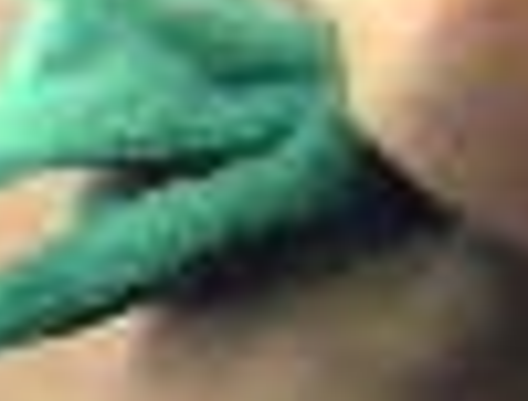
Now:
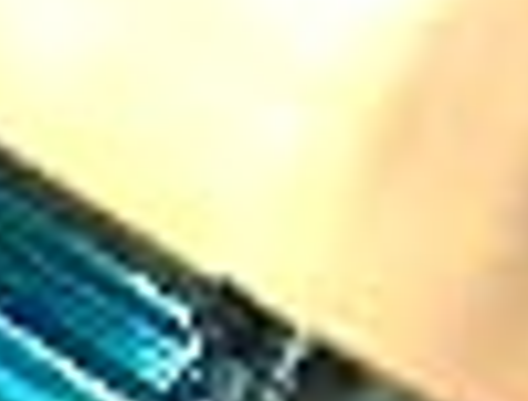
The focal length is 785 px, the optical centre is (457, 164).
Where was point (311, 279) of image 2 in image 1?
out of view
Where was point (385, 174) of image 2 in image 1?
out of view
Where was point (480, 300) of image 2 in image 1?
out of view
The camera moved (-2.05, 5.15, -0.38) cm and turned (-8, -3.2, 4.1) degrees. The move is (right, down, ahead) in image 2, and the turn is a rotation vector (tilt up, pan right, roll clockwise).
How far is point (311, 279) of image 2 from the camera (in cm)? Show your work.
Same point in image 1: out of view, so can't triangulate
Depth ≈ 16.8 cm
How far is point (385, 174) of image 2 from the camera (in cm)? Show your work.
Same point in image 1: out of view, so can't triangulate
Depth ≈ 15.4 cm
